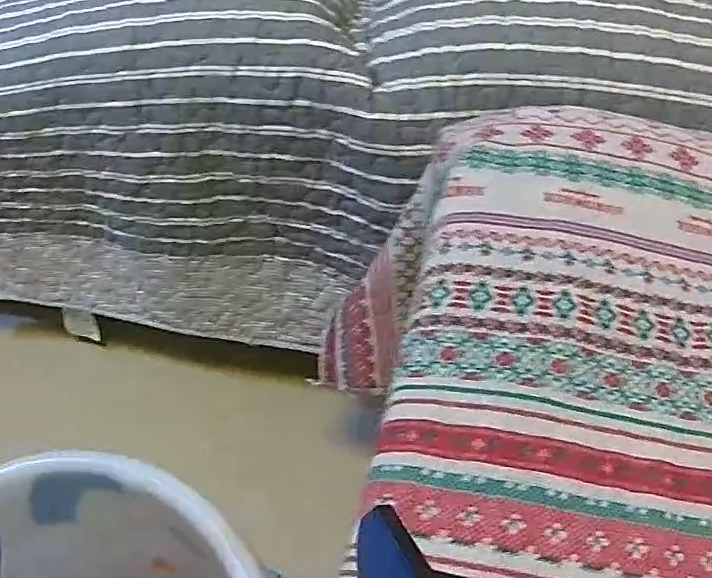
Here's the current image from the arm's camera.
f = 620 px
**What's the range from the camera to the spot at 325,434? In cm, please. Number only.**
57.5

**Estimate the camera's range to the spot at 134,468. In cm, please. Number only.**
21.0

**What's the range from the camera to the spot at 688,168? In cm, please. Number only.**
29.6

